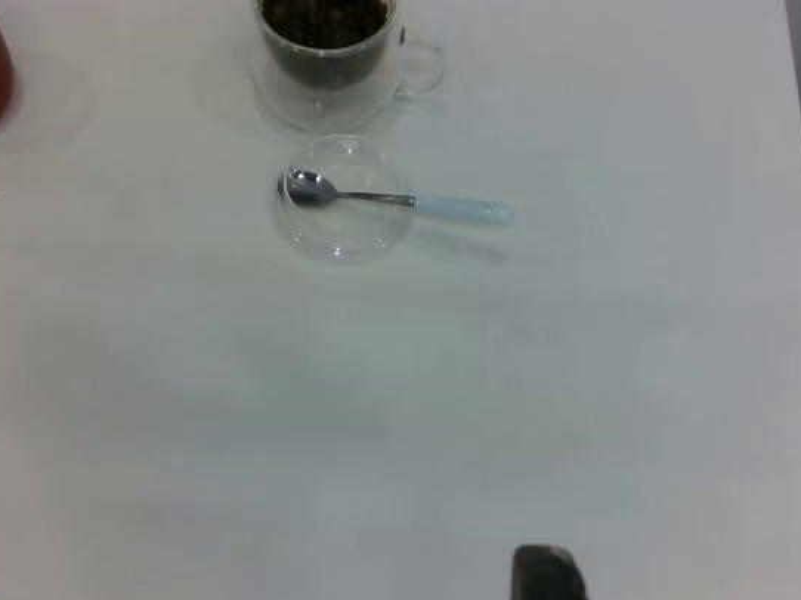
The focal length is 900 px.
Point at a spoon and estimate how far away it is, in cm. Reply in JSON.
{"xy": [311, 191], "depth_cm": 56.0}
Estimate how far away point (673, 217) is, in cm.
57.1
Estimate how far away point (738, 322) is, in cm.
54.0
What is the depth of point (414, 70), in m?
0.615
